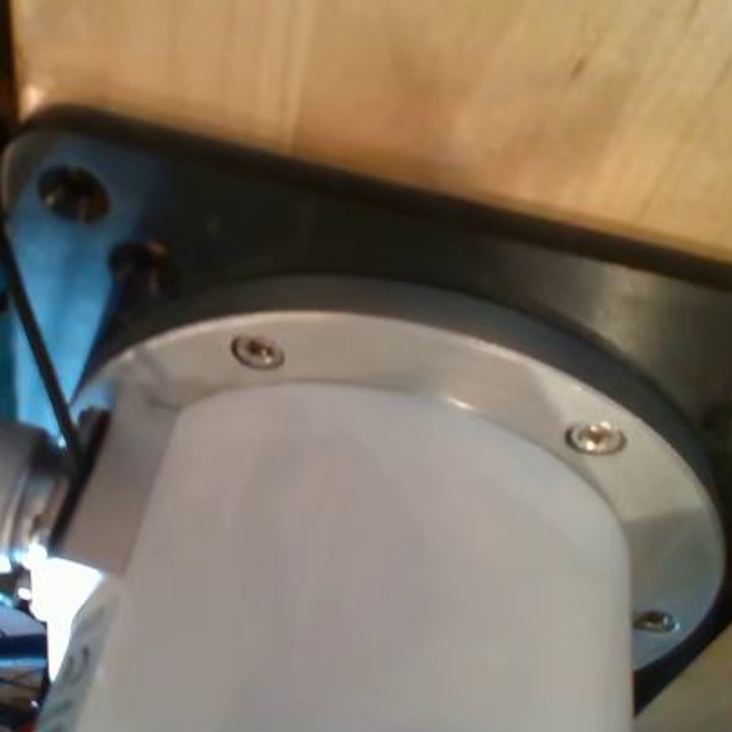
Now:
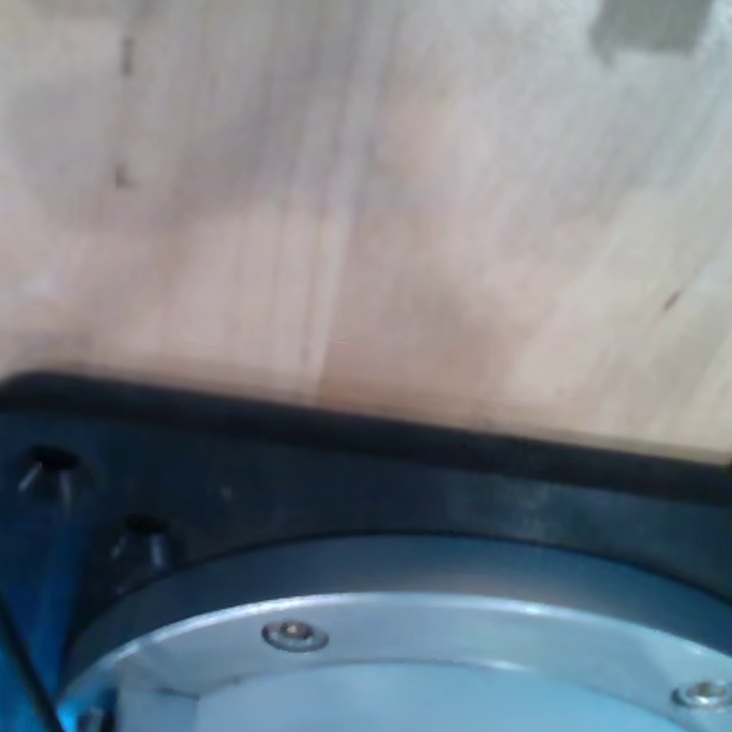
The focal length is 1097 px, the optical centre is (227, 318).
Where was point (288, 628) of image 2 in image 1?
[252, 345]
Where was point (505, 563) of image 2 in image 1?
[433, 303]
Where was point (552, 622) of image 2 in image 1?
[467, 358]
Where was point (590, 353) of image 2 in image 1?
[513, 116]
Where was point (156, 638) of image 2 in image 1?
[148, 346]
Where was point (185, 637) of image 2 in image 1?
[171, 346]
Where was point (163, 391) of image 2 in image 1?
[168, 129]
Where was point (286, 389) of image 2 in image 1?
[267, 135]
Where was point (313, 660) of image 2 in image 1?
[272, 378]
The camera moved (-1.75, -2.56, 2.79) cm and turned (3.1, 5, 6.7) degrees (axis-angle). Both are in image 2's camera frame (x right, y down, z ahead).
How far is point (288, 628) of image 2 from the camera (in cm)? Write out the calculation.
Same point in image 1: (252, 345)
Lens distortion: small
Corrected for the turn = (252, 345) rotated by (-3.1, -5, -6.7) degrees = (163, 407)
Shift in y = 407 - 628 = -221 px
Pixels from centre = 407 - 318 = 89 px
Depth = (focal length * move down - pixels from centre * move ahead) / shift = (1097 * (-2.56) - 89 * 2.79) / (-221) = (-2808.32 - 248.31) / (-221) = -3056.63 / (-221) = 13.8 cm
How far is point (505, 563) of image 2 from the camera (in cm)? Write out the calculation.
Same point in image 1: (433, 303)
Lens distortion: small
Corrected for the turn = (433, 303) rotated by (-3.1, -5, -6.7) degrees = (336, 344)
Shift in y = 344 - 563 = -219 px
Pixels from centre = 344 - 318 = 26 px
Depth = (focal length * move down - pixels from centre * move ahead) / shift = (1097 * (-2.56) - 26 * 2.79) / (-219) = (-2808.32 - 72.54) / (-219) = -2880.86 / (-219) = 13.2 cm
